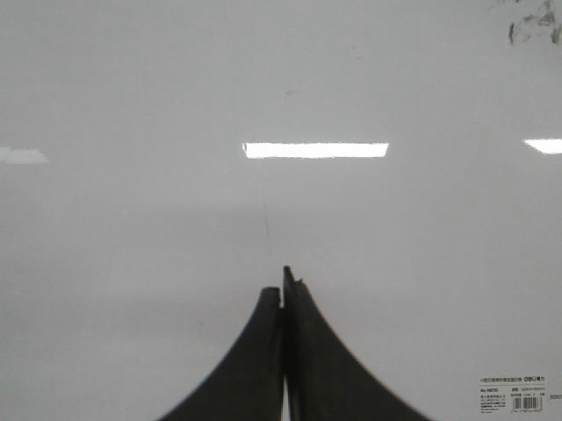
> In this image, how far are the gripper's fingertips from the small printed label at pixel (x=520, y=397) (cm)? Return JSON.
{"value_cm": 32.6}
